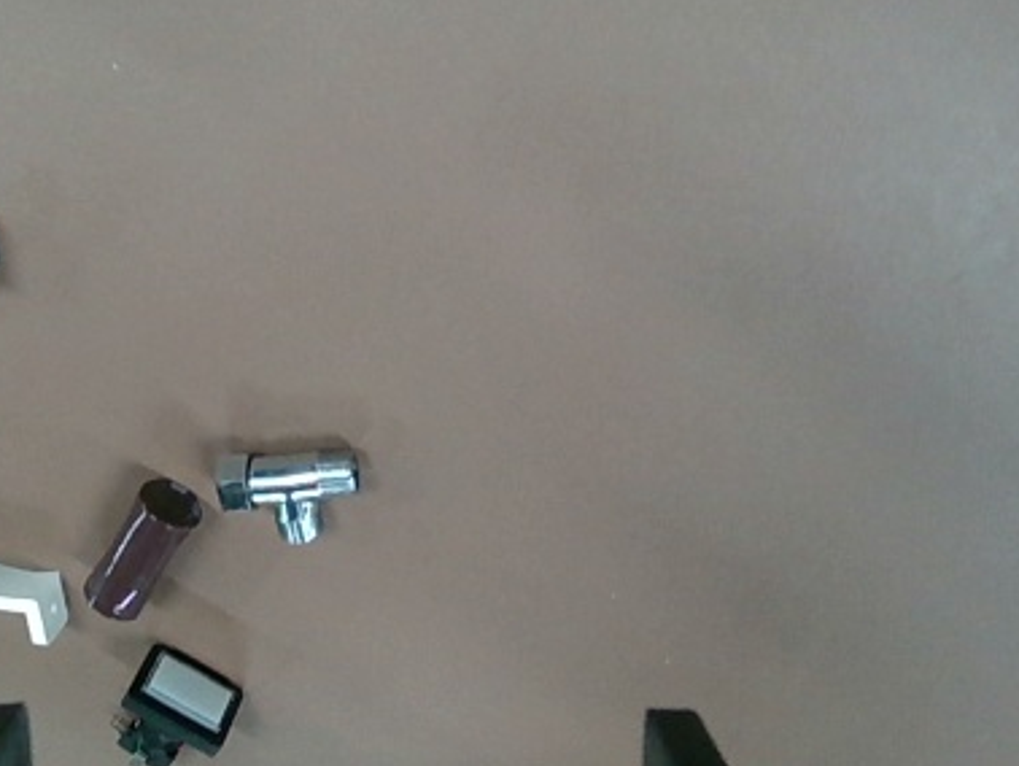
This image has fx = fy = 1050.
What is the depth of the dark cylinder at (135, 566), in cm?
46.8
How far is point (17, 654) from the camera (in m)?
0.512
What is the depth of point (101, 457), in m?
0.461
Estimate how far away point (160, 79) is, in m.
0.393
